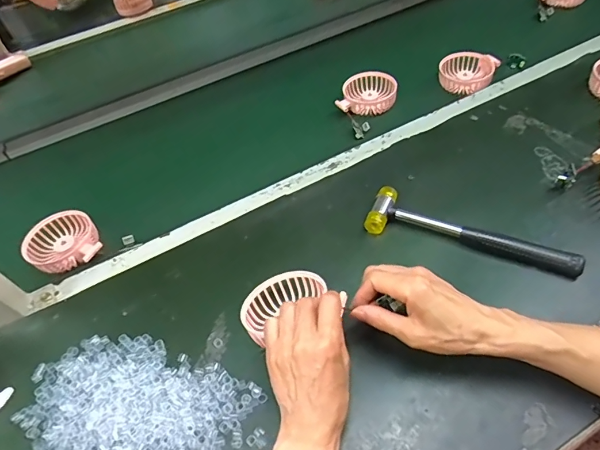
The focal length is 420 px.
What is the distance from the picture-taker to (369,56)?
109.2 cm

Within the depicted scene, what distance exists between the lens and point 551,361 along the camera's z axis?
1.138 ft

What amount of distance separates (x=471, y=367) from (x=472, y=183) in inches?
9.73

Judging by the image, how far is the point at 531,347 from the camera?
1.123 feet

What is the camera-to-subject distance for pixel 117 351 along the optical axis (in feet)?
1.497

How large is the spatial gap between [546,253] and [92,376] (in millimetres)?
495

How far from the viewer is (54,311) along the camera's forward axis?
1.671 feet

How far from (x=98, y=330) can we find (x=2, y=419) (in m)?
0.114

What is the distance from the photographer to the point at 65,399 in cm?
43.1

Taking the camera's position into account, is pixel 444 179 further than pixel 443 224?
Yes

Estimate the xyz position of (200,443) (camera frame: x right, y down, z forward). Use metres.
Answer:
(-0.090, 0.199, 0.388)

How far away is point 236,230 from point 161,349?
0.171 m

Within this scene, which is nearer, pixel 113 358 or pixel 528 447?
pixel 528 447

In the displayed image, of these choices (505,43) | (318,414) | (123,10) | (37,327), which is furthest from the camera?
(123,10)

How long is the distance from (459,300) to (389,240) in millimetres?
152

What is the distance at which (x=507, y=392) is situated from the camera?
1.253ft

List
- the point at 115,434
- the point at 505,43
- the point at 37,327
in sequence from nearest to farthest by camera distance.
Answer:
the point at 115,434, the point at 37,327, the point at 505,43

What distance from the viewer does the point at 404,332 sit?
0.365m

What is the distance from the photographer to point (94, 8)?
1.189m

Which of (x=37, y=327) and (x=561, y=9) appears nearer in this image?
(x=37, y=327)

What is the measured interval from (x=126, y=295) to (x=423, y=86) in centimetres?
91.0

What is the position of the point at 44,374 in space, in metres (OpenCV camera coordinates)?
(-0.266, 0.156, 0.456)

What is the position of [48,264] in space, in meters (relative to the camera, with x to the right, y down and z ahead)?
(-0.319, 0.051, 0.557)
